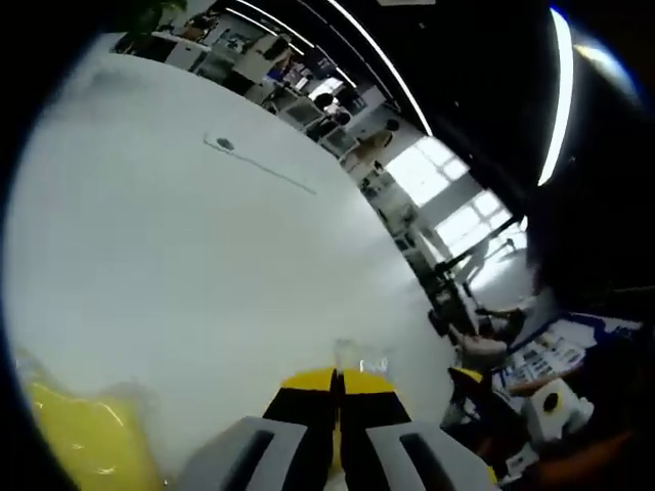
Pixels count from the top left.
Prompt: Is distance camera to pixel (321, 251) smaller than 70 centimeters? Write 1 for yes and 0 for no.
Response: 1

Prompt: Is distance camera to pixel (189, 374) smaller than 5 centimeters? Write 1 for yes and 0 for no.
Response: 0

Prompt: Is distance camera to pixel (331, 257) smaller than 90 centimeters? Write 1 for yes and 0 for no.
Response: 1

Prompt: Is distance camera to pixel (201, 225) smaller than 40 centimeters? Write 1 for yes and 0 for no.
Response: 1

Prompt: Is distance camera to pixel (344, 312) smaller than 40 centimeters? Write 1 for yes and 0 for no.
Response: 1

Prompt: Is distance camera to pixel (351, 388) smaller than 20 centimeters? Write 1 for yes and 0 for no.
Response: 1

